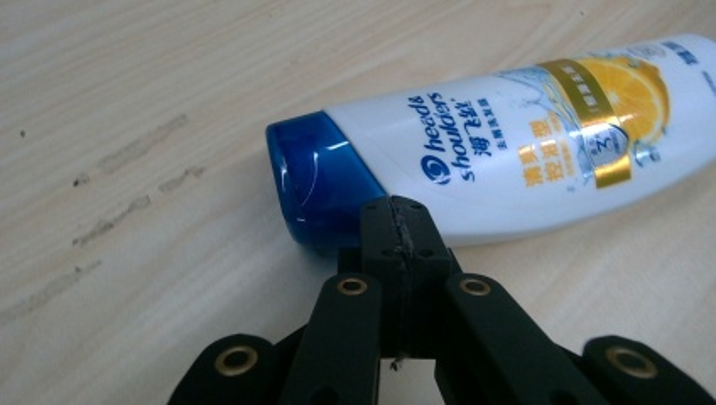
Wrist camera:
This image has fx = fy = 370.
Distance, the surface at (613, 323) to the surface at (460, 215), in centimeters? ~7.2 centimeters.
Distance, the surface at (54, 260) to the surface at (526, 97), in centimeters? ~17.7 centimeters.
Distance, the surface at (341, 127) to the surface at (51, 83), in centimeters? ~14.1 centimeters.
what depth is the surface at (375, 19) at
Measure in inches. ~7.2 inches.
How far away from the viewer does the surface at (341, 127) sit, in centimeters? ~12.2 centimeters.
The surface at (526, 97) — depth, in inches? ~4.9 inches.
